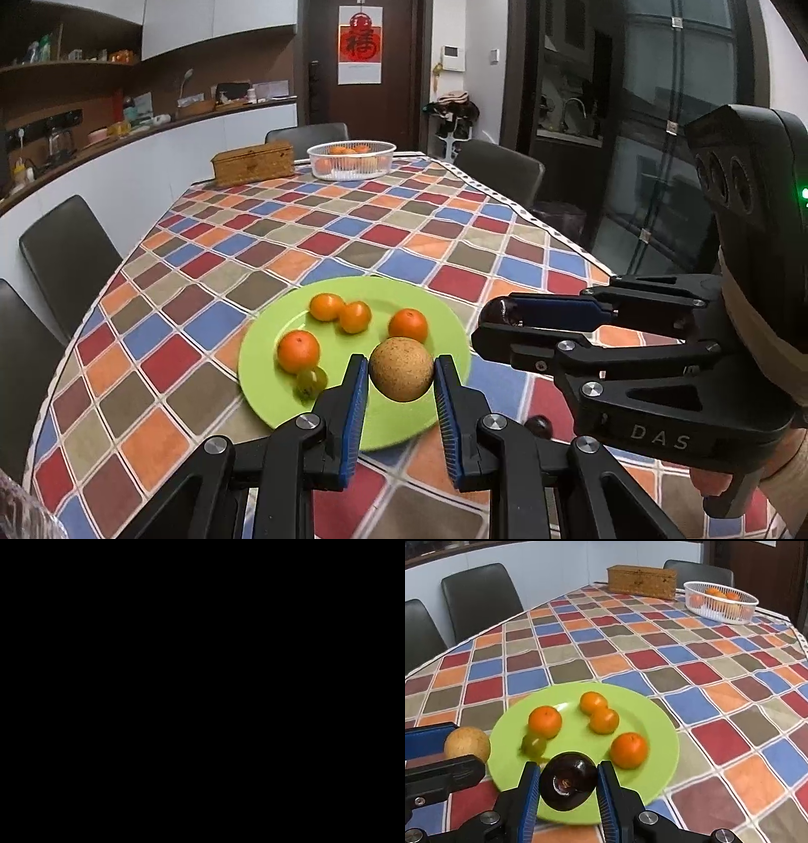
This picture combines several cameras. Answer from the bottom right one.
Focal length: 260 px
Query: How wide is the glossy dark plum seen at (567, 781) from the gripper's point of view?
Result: 0.025 m
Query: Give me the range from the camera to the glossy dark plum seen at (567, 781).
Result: 0.112 m
